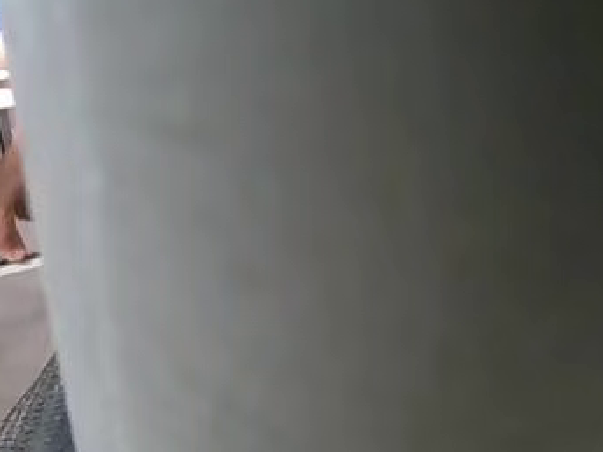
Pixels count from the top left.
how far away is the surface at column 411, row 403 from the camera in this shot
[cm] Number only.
5.1
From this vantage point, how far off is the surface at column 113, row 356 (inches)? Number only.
2.2
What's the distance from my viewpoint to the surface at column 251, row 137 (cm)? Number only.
4.6
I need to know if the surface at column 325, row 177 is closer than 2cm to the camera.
nope
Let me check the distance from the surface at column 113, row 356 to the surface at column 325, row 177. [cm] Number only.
2.4
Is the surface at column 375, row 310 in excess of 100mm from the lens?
nope
